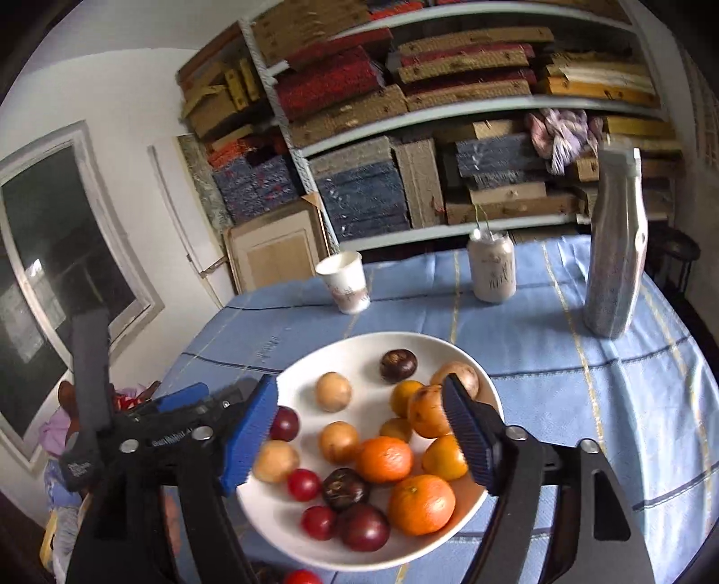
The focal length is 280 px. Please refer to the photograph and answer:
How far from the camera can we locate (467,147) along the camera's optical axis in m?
0.943

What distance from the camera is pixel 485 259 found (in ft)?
1.058

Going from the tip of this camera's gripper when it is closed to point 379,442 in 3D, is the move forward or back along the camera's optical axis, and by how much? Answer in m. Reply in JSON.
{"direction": "forward", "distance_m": 0.061}

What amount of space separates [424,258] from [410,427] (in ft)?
1.122

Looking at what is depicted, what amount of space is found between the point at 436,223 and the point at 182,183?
4.498 feet

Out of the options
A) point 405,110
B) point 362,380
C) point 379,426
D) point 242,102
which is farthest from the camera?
point 242,102

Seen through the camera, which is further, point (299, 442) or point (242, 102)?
point (242, 102)

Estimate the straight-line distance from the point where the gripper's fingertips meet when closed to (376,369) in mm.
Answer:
190

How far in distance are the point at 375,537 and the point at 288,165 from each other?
1.467 metres

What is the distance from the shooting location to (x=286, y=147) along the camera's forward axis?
123.7 cm

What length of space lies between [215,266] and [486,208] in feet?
4.772

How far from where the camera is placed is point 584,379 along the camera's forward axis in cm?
20.7

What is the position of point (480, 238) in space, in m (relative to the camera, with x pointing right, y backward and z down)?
(0.154, -0.330, -0.088)

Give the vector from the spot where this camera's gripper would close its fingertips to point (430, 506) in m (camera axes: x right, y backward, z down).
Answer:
(0.043, -0.010, 0.092)

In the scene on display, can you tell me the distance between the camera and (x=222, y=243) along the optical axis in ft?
4.898

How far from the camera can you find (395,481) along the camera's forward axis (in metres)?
0.178

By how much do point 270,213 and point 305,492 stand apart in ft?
4.401

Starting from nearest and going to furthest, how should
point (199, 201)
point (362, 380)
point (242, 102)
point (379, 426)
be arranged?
point (379, 426), point (362, 380), point (242, 102), point (199, 201)

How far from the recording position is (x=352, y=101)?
3.018 feet

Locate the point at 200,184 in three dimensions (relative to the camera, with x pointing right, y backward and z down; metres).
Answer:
(-0.942, -1.304, -0.710)

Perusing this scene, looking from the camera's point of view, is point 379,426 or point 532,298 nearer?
point 379,426

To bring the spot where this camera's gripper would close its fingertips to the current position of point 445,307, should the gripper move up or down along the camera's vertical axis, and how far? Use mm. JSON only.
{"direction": "up", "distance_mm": 36}

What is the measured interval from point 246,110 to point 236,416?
1.631 meters

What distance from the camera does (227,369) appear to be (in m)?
0.425

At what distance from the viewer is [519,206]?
98.7cm

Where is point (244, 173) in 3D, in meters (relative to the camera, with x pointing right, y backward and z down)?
(-0.659, -1.332, -0.751)

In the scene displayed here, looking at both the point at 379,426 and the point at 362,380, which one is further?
the point at 362,380
